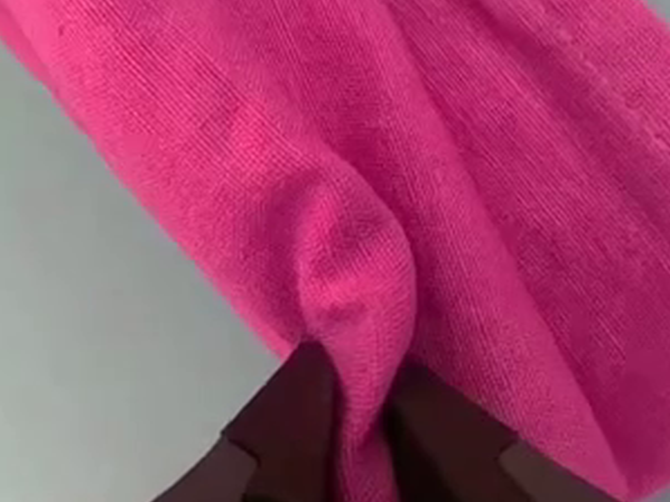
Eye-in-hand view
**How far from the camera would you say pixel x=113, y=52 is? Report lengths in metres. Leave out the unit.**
0.115

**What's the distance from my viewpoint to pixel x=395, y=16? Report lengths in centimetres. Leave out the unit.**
12.9

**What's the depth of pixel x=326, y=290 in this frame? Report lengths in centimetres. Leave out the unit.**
10.1

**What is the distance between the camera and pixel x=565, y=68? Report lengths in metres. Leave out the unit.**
0.124

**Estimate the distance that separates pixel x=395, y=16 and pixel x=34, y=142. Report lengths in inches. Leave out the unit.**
4.5

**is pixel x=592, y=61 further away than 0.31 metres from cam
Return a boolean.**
false

